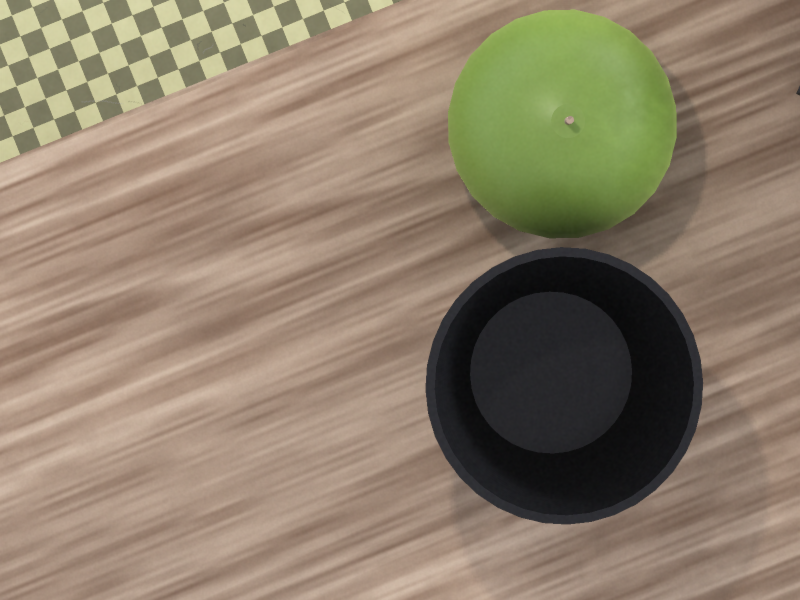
Give me the range from the camera to the cup at pixel (564, 385).
Answer: Measured from the camera, the cup at pixel (564, 385) is 38.4 inches away.
Give me the range from the camera to pixel (657, 482).
Answer: Measured from the camera, pixel (657, 482) is 35.3 inches away.
Give me the range from the camera to pixel (537, 27).
Answer: Measured from the camera, pixel (537, 27) is 36.2 inches away.
